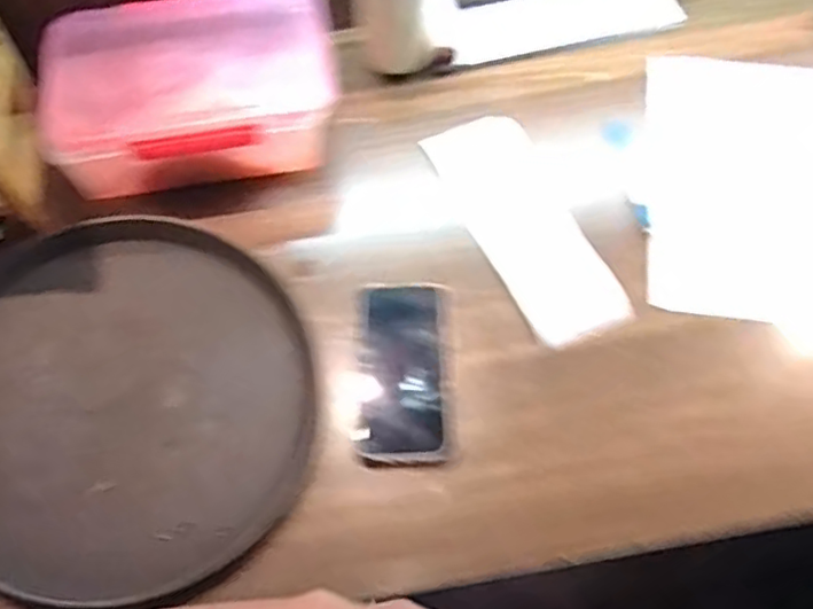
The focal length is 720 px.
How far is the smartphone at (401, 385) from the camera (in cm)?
61.8
